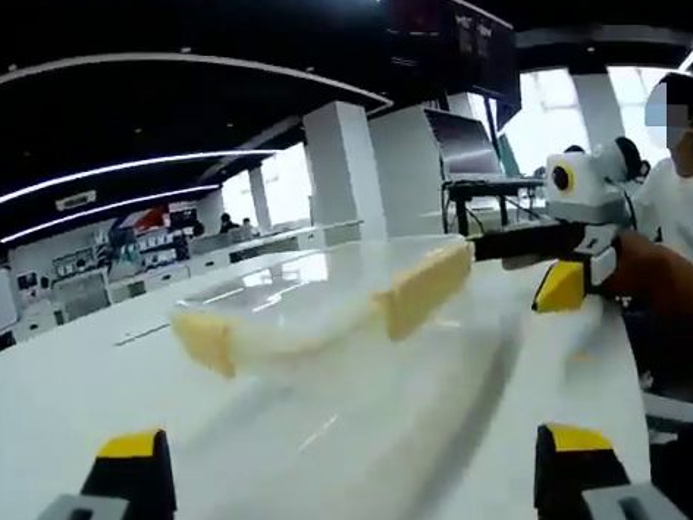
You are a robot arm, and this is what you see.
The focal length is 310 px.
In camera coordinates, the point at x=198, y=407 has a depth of 189 mm.
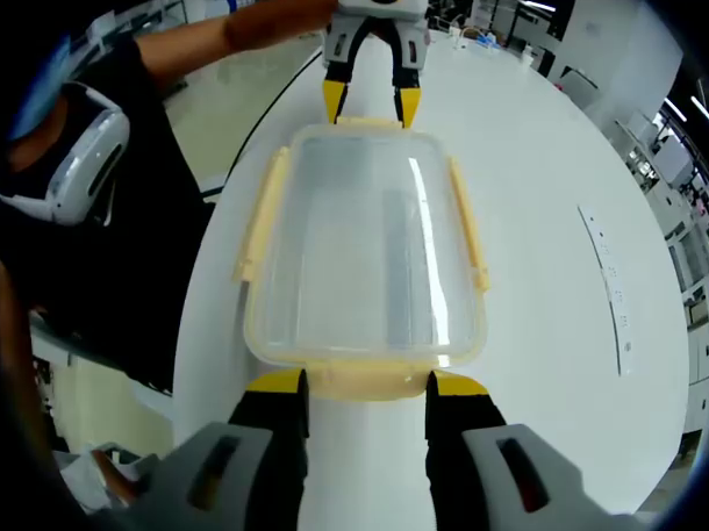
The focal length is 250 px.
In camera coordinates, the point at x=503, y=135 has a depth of 355 mm.
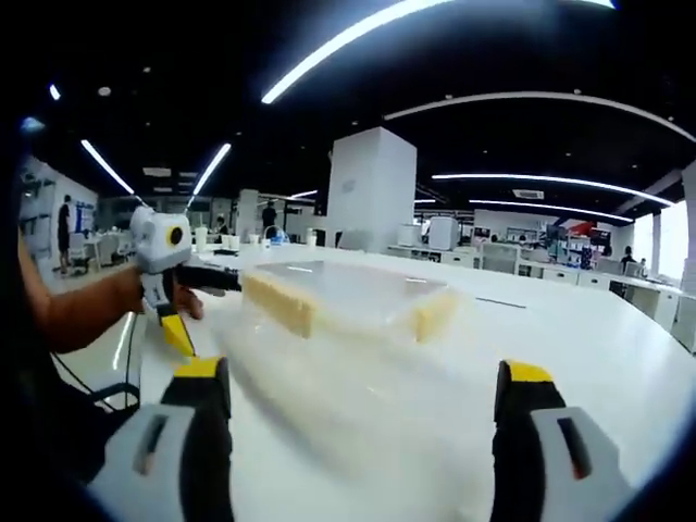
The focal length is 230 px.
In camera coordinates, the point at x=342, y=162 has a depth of 3514 mm.
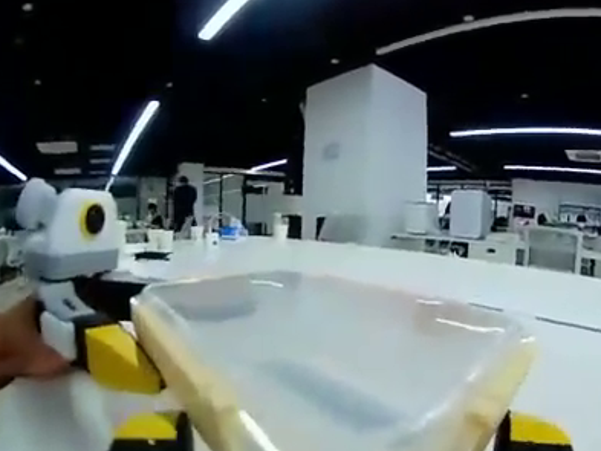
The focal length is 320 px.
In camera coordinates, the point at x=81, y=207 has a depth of 192 mm.
